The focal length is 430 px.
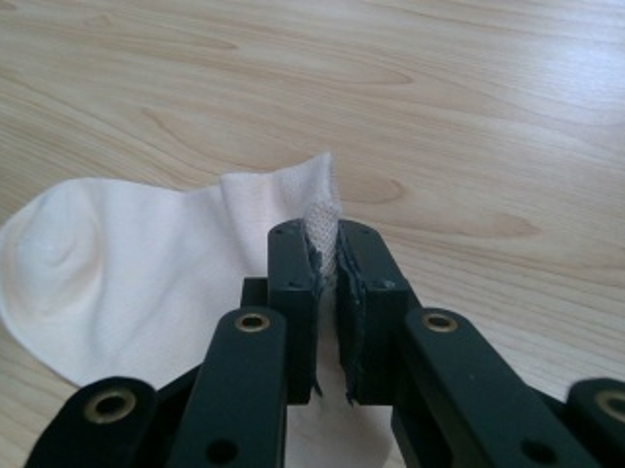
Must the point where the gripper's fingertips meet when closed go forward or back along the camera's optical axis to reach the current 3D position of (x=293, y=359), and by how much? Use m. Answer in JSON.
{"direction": "back", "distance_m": 0.033}

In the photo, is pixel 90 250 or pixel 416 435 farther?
pixel 90 250

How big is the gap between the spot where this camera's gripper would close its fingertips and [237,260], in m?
0.063

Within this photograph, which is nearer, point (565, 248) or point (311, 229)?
point (311, 229)

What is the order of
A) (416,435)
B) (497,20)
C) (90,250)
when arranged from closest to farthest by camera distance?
1. (416,435)
2. (90,250)
3. (497,20)

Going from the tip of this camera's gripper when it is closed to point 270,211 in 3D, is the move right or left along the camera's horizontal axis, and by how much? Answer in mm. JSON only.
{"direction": "left", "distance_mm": 19}

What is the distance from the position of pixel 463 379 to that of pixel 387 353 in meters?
0.021

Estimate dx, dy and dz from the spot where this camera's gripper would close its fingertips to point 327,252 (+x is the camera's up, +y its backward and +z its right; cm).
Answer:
(0.2, 1.3, 0.2)

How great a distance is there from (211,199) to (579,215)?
0.476 feet

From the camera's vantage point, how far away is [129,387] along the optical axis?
0.059m

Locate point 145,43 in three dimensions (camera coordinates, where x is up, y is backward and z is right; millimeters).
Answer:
(112, -244, -99)

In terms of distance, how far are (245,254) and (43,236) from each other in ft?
0.302

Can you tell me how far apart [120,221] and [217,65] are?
10.3 cm

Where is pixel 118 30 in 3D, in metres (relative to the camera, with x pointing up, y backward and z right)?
(0.126, -0.253, -0.120)

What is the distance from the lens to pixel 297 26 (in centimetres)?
23.6

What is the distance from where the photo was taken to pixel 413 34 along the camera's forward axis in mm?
223

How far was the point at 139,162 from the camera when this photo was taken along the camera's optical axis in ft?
0.654

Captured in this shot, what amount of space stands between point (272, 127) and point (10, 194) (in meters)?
0.133

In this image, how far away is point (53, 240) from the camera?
0.578 ft

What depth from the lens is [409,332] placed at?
7.4 centimetres

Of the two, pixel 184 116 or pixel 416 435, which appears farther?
pixel 184 116

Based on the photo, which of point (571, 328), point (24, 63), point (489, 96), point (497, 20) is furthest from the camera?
point (24, 63)

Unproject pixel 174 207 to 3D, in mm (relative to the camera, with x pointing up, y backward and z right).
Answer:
(11, -182, -60)

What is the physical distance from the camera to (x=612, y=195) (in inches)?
6.61

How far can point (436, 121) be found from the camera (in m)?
0.194

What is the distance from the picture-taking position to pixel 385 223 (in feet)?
0.562

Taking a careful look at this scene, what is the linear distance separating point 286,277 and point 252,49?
0.187 metres
